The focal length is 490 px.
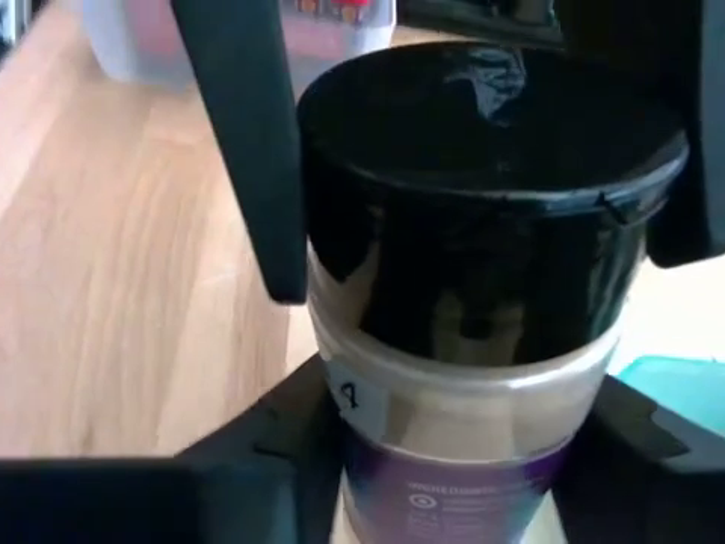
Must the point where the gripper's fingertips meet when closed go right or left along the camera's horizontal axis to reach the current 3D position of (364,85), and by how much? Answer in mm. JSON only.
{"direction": "left", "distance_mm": 18}

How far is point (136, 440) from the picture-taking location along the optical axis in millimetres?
193

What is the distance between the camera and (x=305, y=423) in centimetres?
6.8

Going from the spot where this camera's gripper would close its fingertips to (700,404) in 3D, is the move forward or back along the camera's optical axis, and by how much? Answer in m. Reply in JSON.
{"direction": "forward", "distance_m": 0.086}

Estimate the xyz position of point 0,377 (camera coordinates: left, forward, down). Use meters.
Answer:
(0.141, 0.199, 0.041)

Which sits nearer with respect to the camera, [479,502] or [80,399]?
[479,502]

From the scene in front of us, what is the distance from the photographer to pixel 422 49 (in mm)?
71

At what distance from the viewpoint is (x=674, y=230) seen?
62mm

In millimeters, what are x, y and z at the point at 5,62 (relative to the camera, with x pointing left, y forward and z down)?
(212, 304, -124)

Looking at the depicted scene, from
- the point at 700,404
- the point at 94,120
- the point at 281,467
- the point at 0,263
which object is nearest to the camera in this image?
the point at 281,467

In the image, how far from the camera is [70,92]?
0.298m

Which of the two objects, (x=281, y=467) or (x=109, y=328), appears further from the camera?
(x=109, y=328)

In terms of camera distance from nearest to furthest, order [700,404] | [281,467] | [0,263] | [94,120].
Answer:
[281,467], [700,404], [0,263], [94,120]

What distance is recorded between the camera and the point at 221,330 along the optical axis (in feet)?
0.738

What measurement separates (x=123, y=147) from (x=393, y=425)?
26.9 cm

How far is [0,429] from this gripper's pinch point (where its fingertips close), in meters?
0.176

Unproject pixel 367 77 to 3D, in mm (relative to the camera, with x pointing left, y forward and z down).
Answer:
(-1, 65, -26)

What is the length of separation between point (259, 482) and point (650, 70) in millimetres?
74

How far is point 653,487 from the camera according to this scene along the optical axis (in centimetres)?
5.8

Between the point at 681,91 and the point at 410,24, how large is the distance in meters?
0.401

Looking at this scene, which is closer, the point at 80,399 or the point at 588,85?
the point at 588,85

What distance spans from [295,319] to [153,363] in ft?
0.205

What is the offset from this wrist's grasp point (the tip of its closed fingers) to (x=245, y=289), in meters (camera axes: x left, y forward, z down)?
(0.074, 0.131, -0.011)

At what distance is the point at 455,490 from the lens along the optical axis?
70mm

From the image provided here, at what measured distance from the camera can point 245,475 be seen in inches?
1.89
